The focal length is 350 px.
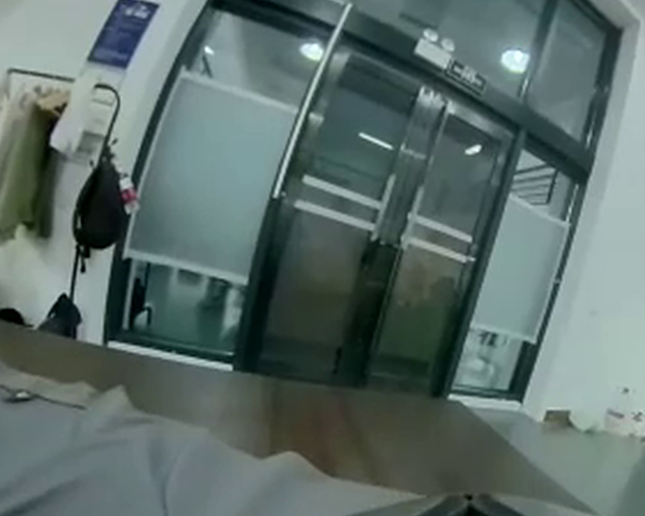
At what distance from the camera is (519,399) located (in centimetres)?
277.4

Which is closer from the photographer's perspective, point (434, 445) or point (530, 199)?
point (434, 445)

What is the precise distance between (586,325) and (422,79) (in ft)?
8.466

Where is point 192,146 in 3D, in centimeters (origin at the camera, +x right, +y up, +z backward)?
(-88.4, 74.1, -246.1)

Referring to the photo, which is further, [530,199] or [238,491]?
[530,199]

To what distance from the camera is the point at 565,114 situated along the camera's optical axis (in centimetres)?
279.3

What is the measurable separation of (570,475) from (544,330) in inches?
58.13

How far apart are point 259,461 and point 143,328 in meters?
2.521

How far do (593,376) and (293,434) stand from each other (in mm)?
3471

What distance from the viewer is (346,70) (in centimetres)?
250.9

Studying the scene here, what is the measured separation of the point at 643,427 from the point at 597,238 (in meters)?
2.316

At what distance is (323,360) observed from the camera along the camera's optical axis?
2617 mm

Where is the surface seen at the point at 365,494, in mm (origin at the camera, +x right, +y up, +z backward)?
(27, -230, -300)

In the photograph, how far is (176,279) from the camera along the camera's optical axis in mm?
2540

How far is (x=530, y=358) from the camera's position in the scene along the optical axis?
2.795 m

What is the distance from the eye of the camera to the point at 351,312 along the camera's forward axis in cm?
261.2

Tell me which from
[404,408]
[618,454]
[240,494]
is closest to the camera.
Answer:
[240,494]

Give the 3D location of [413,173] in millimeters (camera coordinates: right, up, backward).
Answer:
(648, 647, -2592)

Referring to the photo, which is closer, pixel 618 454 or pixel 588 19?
pixel 618 454

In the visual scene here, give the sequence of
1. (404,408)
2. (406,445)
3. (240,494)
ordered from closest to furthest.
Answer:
(240,494)
(406,445)
(404,408)

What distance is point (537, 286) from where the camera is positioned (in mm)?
2787

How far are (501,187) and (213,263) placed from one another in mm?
2257

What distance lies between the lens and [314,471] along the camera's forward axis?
32.3cm
